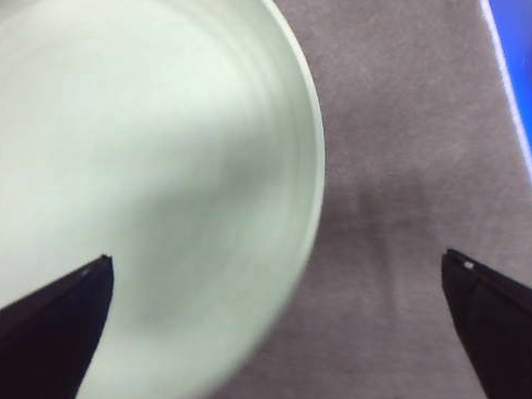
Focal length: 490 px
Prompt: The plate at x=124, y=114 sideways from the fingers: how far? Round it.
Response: Left by 0.07m

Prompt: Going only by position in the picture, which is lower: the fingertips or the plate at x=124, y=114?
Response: The fingertips

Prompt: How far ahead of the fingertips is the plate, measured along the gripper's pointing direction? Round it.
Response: Roughly 0.10m

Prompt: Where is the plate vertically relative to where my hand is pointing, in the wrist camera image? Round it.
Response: Up by 0.02m

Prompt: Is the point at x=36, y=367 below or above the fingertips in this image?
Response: Below

